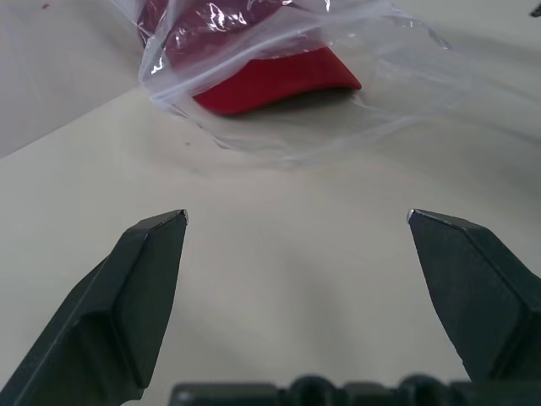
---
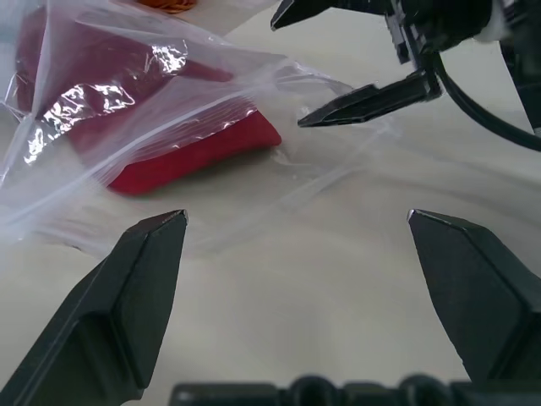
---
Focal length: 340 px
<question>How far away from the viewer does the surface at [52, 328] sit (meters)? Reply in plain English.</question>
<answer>Its depth is about 0.060 meters.</answer>
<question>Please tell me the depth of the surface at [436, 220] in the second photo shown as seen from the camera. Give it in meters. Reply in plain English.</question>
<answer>It's 0.090 meters away.</answer>
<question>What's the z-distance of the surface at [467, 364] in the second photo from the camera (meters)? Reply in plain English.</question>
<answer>Somewhere near 0.073 meters.</answer>
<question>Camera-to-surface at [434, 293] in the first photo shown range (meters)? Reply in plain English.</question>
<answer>It's about 0.087 meters away.</answer>
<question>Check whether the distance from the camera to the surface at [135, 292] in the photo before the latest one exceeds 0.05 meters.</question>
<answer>yes</answer>
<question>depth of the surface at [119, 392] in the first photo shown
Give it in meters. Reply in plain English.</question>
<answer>Maybe 0.067 meters.</answer>
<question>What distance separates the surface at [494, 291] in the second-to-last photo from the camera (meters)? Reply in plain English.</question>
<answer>Around 0.065 meters.</answer>
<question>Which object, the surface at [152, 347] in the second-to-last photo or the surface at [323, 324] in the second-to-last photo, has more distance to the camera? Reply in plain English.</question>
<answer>The more distant is the surface at [323, 324] in the second-to-last photo.</answer>
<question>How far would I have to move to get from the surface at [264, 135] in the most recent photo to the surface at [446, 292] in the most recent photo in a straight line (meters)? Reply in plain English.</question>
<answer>About 0.180 meters apart.</answer>
